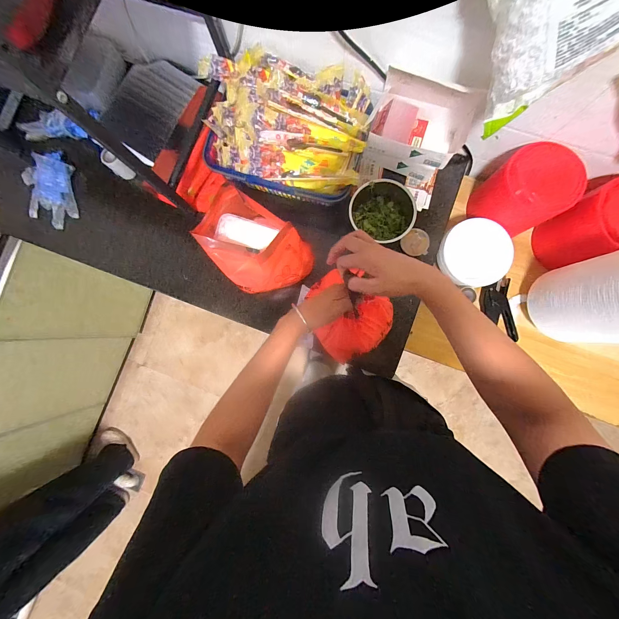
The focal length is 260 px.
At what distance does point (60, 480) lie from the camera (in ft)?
3.718

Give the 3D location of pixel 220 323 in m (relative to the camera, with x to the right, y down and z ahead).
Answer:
(-0.493, 0.075, 1.442)

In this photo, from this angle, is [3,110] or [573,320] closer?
[573,320]

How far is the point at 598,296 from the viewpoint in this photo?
0.465 meters

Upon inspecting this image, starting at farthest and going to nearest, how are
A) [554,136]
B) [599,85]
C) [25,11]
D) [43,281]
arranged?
[43,281] > [554,136] > [599,85] > [25,11]

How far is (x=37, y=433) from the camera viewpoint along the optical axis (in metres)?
1.031

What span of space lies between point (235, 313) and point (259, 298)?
0.071 m

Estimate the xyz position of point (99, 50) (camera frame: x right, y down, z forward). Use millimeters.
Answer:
(-535, -659, 663)

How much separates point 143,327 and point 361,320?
1.386 meters

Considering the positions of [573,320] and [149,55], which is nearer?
[573,320]

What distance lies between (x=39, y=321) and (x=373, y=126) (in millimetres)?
1218

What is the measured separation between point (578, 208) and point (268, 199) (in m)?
0.701

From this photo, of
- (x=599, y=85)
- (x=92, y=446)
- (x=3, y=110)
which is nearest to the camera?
(x=599, y=85)

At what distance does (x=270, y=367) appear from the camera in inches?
15.07

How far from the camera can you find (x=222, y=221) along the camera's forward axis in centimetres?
55.1

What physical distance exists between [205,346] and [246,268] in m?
1.028

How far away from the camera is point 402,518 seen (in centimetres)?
20.9

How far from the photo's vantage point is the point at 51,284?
3.053 ft

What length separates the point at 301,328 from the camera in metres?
0.394

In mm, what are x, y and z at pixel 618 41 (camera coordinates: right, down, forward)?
(360, -312, 303)

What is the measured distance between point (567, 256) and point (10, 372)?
1.633 metres

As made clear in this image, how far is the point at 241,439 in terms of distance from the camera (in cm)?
35.7

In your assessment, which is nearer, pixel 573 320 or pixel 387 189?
pixel 573 320
